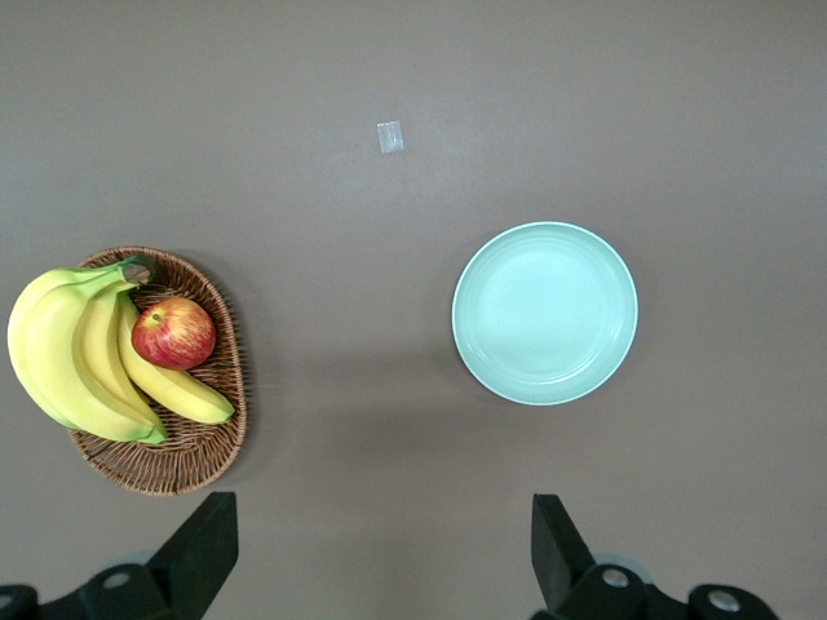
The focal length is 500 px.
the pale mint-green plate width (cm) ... 19.6
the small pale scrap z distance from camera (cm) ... 53.1
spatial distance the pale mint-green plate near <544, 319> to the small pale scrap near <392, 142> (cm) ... 25.2
